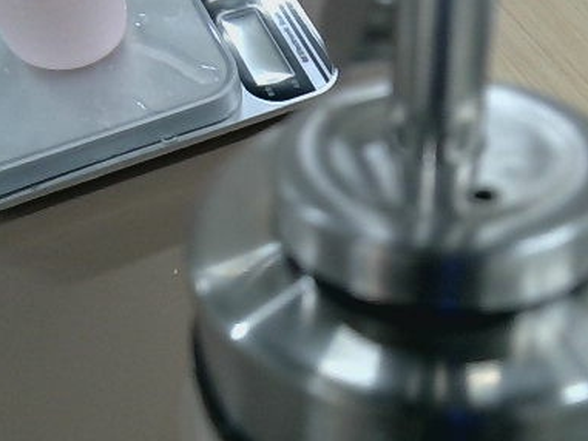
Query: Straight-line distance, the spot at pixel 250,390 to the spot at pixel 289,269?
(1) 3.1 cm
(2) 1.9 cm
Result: (1)
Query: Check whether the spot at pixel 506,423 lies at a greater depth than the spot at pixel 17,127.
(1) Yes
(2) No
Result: (2)
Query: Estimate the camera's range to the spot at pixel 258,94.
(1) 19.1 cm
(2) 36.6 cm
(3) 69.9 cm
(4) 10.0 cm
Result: (2)
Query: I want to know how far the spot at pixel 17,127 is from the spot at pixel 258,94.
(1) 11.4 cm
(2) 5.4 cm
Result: (1)
